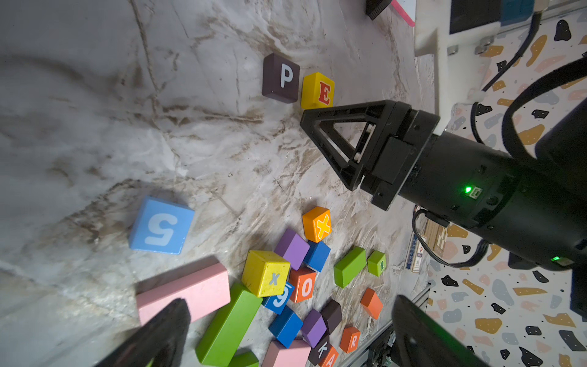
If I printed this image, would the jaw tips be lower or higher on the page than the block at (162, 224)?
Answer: In the image, the jaw tips appear lower than the block at (162, 224).
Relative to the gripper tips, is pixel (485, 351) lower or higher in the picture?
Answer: Pixel (485, 351) is lower in the picture.
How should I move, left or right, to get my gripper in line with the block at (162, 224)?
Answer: My answer: left.
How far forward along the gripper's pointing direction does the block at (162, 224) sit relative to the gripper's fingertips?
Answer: About 47 mm, forward only.
